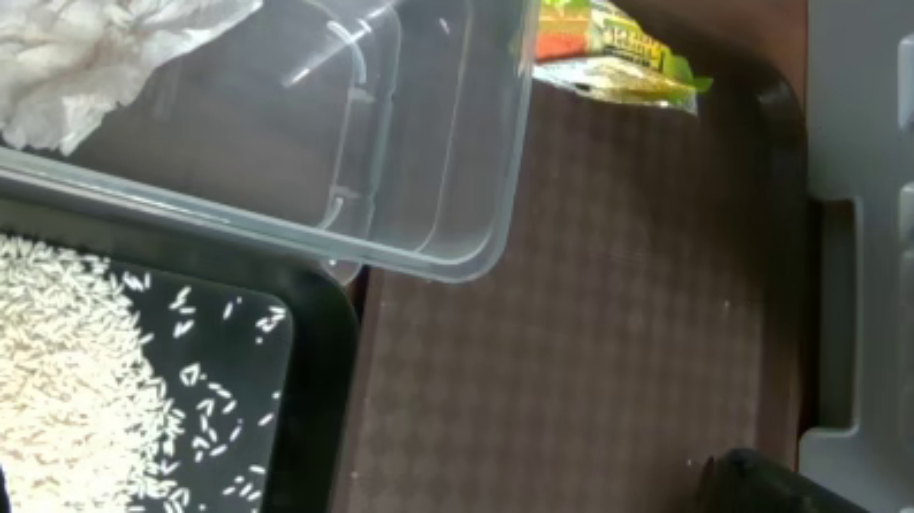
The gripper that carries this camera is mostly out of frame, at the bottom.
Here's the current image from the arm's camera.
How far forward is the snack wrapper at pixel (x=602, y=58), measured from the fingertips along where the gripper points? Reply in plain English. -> In the pointing direction, the distance still to close between the jaws and the snack wrapper at pixel (x=602, y=58) is 0.326 meters.
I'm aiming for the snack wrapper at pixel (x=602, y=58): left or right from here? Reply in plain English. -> Relative to the gripper, the snack wrapper at pixel (x=602, y=58) is on the right.
